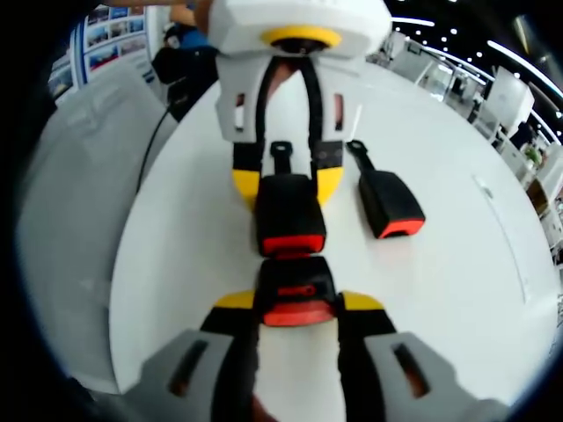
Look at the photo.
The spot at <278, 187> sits 15.1 cm from the camera.
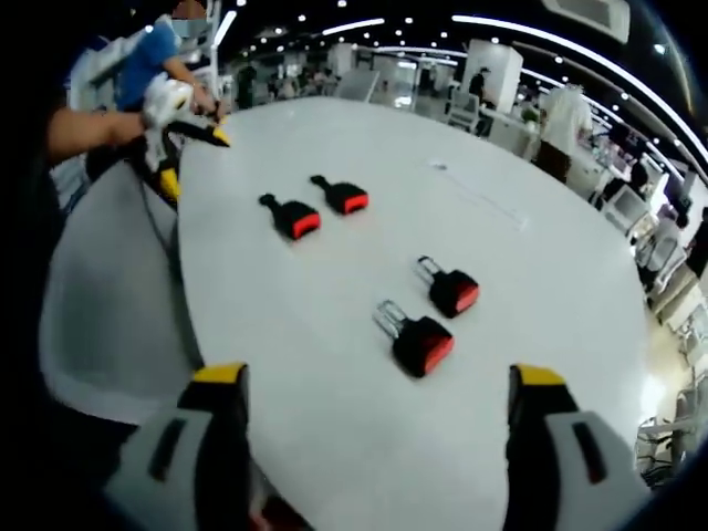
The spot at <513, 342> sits 23.6 cm from the camera.
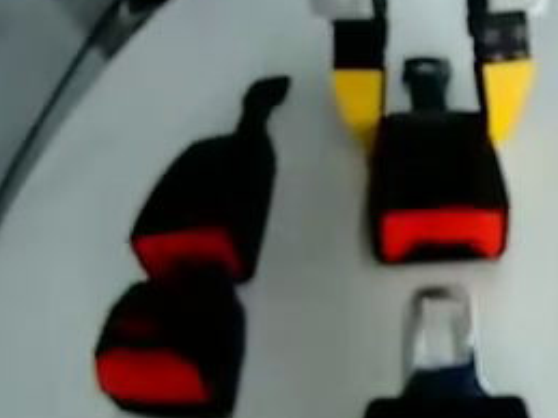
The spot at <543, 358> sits 13.0 cm from the camera.
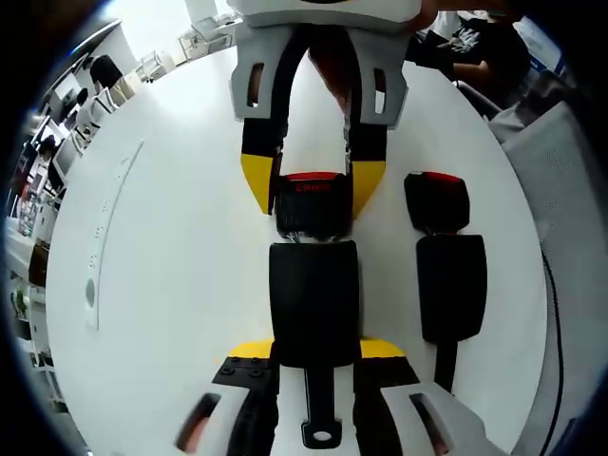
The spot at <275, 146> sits 10.9 cm from the camera.
